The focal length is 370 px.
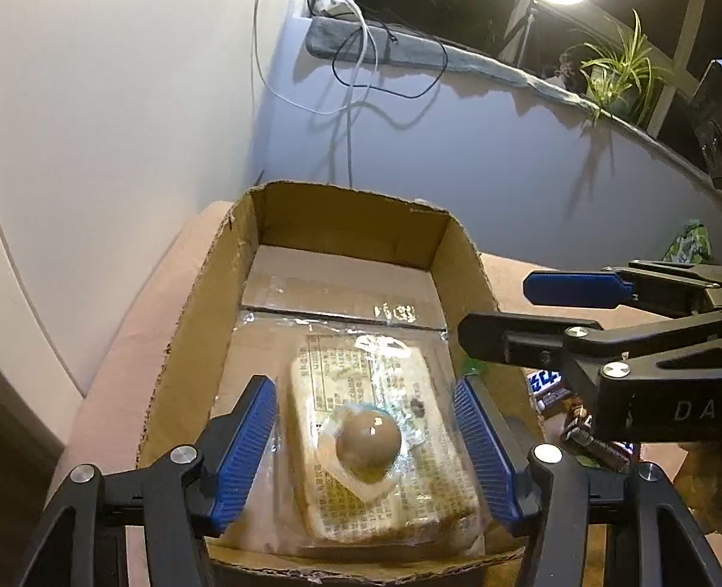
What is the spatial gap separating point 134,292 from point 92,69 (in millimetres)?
171

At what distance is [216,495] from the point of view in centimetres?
6.6

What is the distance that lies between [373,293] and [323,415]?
0.455 ft

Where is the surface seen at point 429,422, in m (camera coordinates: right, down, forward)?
(0.033, 0.063, 0.170)

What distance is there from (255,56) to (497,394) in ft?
1.64

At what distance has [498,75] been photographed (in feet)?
1.86

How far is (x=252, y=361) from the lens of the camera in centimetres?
21.5

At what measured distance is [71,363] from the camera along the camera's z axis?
16.4 cm

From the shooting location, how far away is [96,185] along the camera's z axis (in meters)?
0.17

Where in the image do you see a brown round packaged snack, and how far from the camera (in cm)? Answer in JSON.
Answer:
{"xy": [370, 443], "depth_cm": 13.8}

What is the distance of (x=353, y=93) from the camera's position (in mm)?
609

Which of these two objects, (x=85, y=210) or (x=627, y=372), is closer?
(x=627, y=372)

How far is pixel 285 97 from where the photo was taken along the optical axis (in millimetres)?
611

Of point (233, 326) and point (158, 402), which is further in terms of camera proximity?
point (233, 326)

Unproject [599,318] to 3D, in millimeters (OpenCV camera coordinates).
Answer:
(256, 28, 336)

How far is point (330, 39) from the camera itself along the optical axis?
52.6 centimetres

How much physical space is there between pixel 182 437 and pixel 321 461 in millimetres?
64

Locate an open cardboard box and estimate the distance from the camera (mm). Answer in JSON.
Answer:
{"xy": [194, 332], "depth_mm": 166}

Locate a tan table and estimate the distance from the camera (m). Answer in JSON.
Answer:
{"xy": [116, 404], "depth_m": 0.173}

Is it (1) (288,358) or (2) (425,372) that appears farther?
(1) (288,358)
